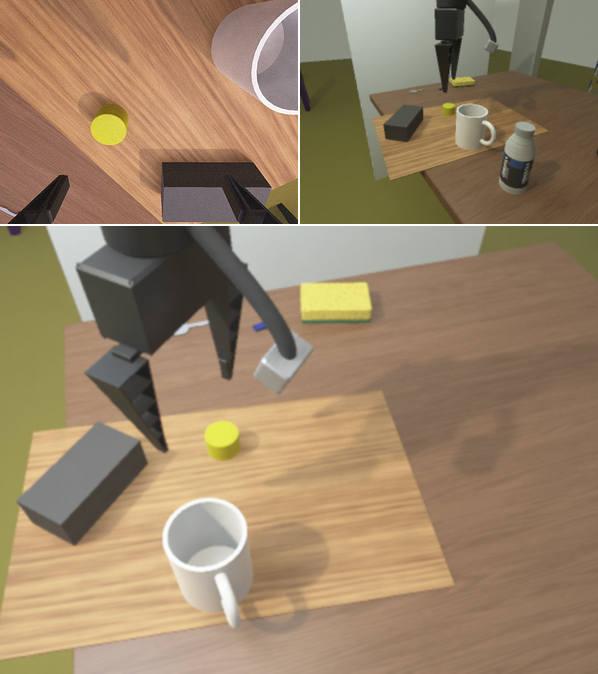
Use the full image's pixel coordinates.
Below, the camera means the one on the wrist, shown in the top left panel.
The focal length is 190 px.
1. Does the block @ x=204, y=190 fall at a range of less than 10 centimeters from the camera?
no
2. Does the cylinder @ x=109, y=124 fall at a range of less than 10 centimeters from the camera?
no
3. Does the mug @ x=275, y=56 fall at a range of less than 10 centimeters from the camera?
no
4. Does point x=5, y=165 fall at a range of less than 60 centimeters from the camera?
yes
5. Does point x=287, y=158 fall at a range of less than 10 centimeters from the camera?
no
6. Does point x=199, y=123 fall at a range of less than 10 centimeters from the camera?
no
